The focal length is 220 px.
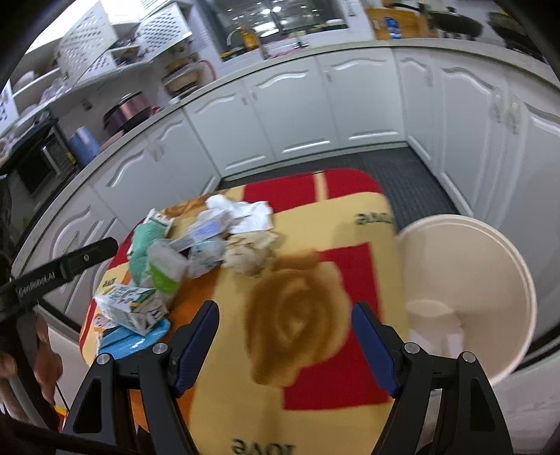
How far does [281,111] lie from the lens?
3.740ft

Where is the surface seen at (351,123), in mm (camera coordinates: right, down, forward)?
(439, -791, 1148)

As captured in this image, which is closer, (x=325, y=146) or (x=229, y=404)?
(x=229, y=404)

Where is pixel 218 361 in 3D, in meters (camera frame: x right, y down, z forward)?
(-0.062, 0.109, 0.185)

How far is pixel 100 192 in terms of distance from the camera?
629mm

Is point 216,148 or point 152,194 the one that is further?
point 216,148

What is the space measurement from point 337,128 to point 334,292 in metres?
1.32

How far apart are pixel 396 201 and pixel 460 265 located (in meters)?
0.72

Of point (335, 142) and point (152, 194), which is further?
point (335, 142)

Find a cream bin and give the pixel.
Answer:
[508, 266]

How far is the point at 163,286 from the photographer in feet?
0.77

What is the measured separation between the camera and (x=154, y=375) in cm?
5.6

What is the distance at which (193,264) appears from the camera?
0.806 ft

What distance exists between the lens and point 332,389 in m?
0.14

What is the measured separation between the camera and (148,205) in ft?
2.92

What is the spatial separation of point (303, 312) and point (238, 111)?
1.37m

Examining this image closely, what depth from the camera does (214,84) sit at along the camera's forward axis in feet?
3.29

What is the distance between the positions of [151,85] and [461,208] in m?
2.29
